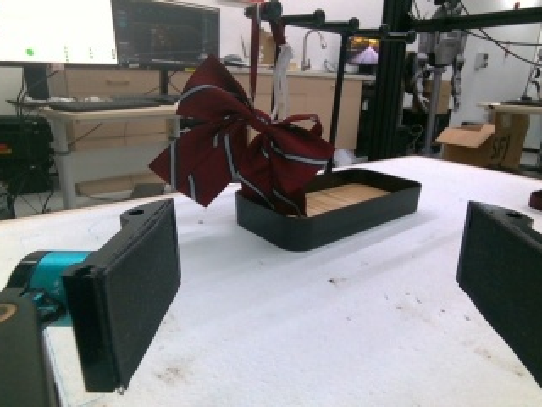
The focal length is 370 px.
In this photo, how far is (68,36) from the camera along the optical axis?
150.6cm

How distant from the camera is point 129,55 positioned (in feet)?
5.808

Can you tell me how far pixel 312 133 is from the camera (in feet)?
1.002

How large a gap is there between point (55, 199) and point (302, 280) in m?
2.582

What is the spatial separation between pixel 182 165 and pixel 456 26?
51.69 inches

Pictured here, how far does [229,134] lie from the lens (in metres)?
0.302

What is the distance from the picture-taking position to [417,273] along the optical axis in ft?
0.906

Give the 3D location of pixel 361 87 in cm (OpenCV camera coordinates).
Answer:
(90.0, -115.2, 361.8)

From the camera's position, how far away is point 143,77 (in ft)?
8.053

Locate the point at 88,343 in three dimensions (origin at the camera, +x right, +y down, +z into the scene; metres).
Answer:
(-0.033, 0.025, 0.067)

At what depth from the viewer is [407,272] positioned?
278mm

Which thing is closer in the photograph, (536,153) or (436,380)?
(436,380)

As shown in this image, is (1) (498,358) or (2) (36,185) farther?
(2) (36,185)

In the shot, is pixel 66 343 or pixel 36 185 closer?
pixel 66 343

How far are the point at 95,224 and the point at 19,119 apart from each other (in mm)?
2433

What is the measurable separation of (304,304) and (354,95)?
11.963 ft

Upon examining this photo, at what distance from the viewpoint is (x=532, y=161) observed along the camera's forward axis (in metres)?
3.279
